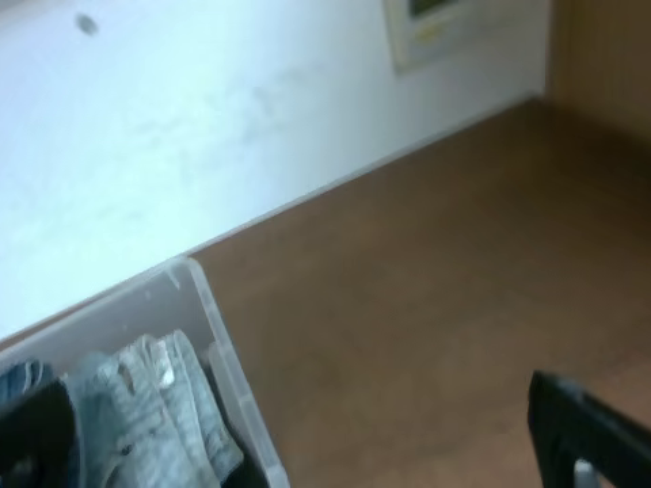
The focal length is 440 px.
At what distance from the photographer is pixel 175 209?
0.618m

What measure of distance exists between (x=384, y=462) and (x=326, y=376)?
0.102 m

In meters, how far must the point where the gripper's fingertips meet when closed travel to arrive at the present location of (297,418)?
0.365

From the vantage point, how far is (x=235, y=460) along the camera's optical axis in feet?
1.075

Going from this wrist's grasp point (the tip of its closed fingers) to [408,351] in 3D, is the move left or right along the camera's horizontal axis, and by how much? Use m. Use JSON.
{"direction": "right", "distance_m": 0.093}

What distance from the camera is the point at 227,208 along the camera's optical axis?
2.122 ft

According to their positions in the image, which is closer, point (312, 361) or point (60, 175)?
point (312, 361)

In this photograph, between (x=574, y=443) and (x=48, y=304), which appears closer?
(x=574, y=443)

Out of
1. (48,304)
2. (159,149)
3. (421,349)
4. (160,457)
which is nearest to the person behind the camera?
(160,457)

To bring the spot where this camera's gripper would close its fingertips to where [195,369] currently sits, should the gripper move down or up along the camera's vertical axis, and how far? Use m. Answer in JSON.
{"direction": "down", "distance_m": 0.079}

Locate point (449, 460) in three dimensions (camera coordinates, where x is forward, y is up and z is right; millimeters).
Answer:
(379, -181, 103)

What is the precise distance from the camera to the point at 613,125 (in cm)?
63.0

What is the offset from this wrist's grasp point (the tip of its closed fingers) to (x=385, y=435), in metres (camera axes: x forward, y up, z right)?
(0.309, -0.139, 0.063)

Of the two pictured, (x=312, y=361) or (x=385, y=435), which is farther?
(x=312, y=361)

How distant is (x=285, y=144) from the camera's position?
622mm

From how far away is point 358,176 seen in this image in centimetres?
68.7

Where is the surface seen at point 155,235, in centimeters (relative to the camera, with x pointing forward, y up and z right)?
(62.9, 1.3, -25.2)

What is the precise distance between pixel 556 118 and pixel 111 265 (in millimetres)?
689

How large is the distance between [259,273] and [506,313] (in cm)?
30.0

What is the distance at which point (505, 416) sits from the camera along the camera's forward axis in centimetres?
39.4

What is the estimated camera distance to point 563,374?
1.339ft

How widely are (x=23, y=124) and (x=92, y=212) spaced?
13.9cm

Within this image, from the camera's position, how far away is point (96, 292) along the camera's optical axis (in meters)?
0.645

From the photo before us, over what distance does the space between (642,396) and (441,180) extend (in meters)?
0.342

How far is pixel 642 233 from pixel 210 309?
454 millimetres

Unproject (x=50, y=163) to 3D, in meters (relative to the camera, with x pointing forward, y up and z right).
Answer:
(0.516, 0.101, -0.344)

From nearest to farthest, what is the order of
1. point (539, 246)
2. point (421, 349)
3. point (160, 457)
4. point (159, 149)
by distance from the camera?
point (160, 457) < point (421, 349) < point (539, 246) < point (159, 149)
